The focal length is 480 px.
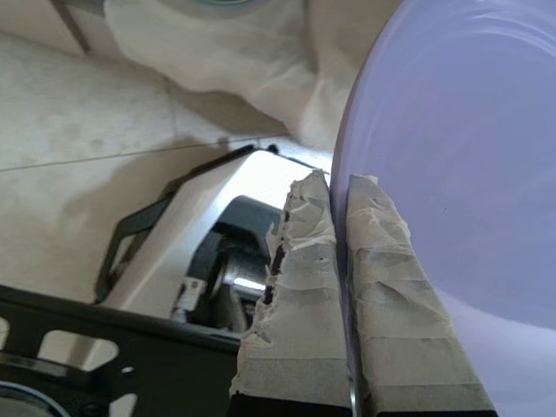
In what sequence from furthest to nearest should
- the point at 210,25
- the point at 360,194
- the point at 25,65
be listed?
1. the point at 25,65
2. the point at 210,25
3. the point at 360,194

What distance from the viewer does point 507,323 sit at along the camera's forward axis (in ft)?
0.60

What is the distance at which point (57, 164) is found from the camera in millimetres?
994

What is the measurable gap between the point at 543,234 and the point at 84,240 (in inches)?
39.14

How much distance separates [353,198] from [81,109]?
0.98 meters

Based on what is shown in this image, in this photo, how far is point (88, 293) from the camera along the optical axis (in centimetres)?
105.9

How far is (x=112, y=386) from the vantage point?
0.26 m

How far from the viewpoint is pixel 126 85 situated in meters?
1.00

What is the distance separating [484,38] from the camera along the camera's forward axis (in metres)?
0.17

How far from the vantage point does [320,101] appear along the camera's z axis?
0.65 meters

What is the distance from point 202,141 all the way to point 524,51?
915 millimetres

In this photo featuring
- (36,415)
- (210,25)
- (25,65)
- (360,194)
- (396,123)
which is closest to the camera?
(360,194)

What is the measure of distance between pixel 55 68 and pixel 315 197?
985 millimetres

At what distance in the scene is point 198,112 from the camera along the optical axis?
1.04m

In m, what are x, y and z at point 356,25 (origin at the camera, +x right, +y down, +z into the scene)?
(0.099, -0.231, 0.608)

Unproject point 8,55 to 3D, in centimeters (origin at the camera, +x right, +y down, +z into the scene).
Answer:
(-51.3, -29.1, 93.8)

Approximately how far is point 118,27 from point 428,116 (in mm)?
496

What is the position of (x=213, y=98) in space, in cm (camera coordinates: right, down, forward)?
(-13.7, -23.7, 104.5)

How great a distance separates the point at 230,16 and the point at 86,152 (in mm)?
557

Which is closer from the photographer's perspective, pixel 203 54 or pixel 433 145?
pixel 433 145

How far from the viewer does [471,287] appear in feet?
0.59

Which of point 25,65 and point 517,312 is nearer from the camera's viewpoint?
point 517,312

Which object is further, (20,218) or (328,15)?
(20,218)
